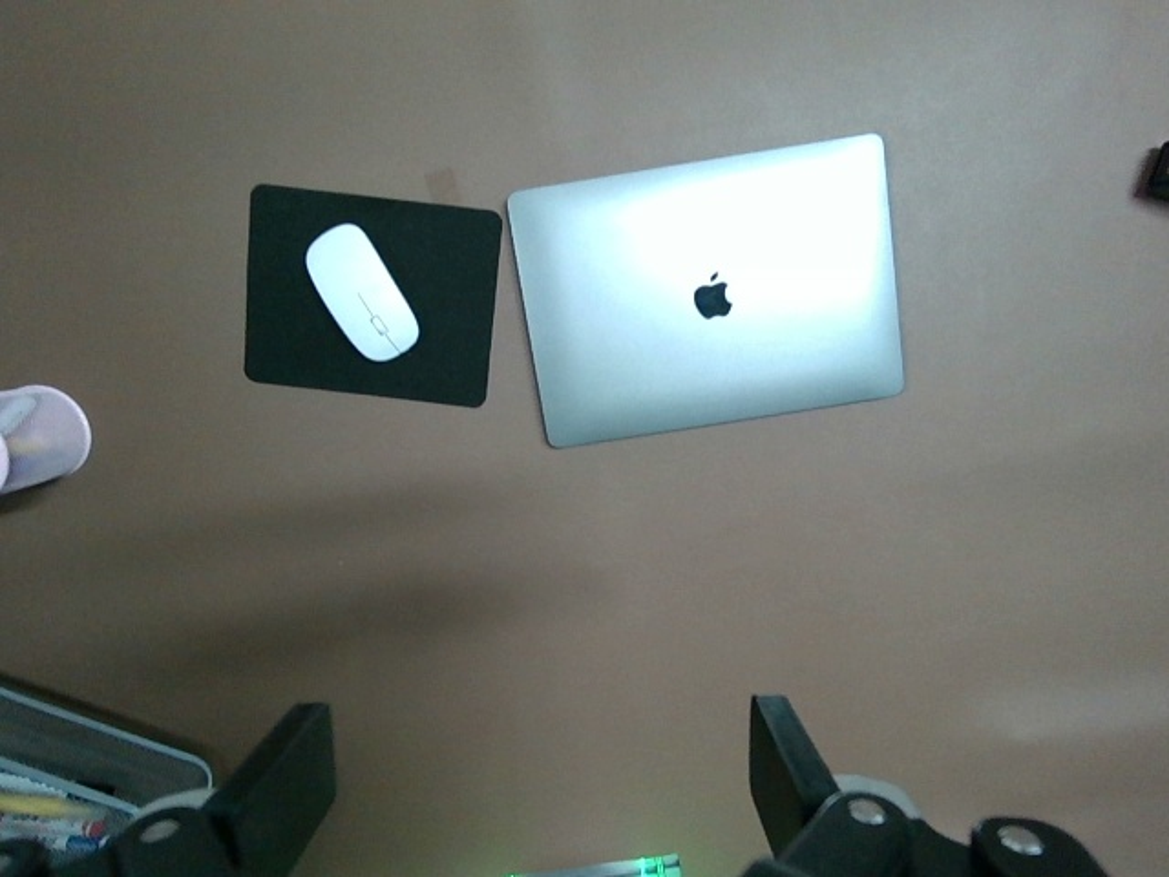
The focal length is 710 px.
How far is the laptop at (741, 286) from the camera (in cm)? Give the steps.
Physical size ≈ 30.1 cm
Edge pixels: (527, 321), (891, 263)
Apparent size = √((891 - 527)² + (321 - 263)²) = 369 px
Depth = focal length × physical size / apparent size = 710 × 30.1 / 369 = 57.9 cm
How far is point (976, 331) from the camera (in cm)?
58.7
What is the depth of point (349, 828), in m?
0.670
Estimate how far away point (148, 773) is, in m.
0.615
